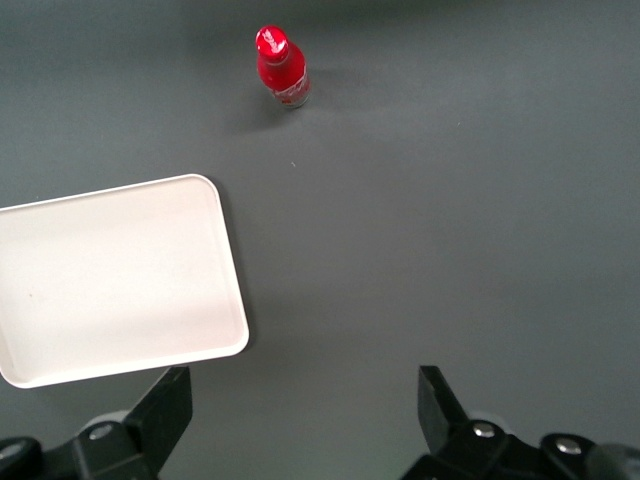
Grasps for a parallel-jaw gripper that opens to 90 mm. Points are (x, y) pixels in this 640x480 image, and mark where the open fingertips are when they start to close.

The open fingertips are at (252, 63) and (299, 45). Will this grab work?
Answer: Yes

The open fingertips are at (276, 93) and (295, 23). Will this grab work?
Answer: Yes

